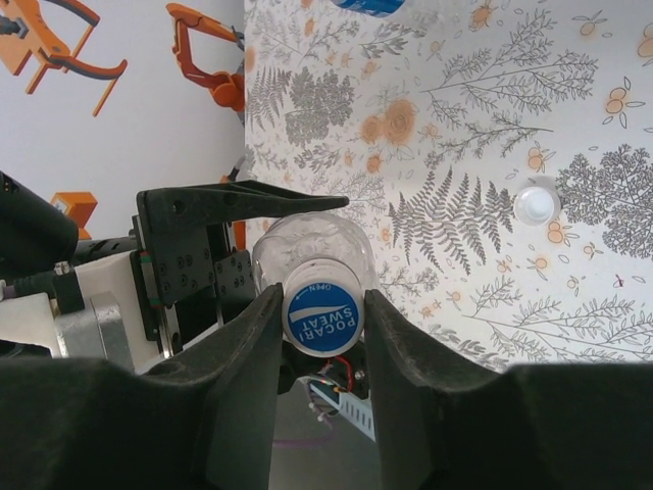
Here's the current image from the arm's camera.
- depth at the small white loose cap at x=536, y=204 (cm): 31.5
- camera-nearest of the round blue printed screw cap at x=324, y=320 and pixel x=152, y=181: round blue printed screw cap at x=324, y=320
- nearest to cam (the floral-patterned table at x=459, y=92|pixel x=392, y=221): floral-patterned table at x=459, y=92
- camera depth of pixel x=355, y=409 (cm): 52.9
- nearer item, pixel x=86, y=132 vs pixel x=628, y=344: pixel x=628, y=344
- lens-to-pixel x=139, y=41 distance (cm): 63.9
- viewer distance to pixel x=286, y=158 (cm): 60.5
